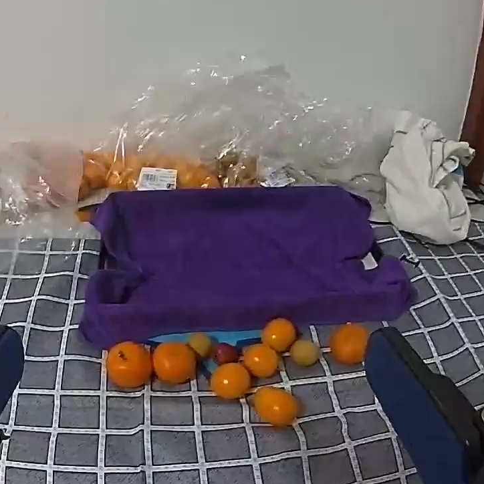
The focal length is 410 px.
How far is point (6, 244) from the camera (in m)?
0.486
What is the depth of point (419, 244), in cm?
51.6
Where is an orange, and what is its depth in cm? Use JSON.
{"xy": [128, 365], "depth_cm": 33.7}
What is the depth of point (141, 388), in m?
0.346
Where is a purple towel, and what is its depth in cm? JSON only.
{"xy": [195, 259], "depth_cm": 48.8}
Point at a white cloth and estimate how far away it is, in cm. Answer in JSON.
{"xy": [426, 202], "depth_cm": 49.5}
